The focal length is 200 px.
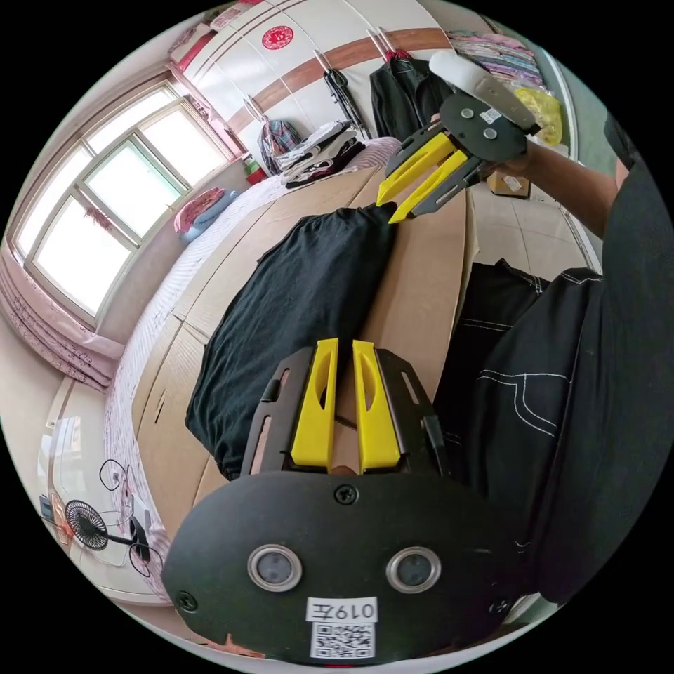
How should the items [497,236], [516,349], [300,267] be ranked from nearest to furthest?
1. [516,349]
2. [300,267]
3. [497,236]

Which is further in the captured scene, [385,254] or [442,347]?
[385,254]

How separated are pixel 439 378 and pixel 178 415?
625mm

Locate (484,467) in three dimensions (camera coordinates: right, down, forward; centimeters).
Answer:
(16.8, 14.7, 16.5)

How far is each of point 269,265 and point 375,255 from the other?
303 mm

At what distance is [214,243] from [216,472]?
1.51 m

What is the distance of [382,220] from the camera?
34.8 cm

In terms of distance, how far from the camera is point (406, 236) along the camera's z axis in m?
0.34

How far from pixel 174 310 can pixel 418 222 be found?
1.17 metres

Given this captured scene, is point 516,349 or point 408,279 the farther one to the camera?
point 408,279

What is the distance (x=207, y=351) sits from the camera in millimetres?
428

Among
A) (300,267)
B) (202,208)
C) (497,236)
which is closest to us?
(300,267)

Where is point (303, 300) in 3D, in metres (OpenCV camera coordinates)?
(-0.063, -0.070, 0.341)

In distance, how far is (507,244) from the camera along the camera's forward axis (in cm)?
103.4

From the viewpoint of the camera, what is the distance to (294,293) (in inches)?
15.05

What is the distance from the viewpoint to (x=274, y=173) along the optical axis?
6.808 feet

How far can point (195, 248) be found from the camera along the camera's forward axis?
1545 millimetres

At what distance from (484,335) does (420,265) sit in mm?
151

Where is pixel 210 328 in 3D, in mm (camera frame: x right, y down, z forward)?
(-382, -36, 516)

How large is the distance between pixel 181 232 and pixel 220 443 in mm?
2731

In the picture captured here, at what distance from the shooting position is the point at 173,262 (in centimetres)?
197.5

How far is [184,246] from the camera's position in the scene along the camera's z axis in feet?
6.61

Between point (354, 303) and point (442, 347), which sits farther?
point (354, 303)
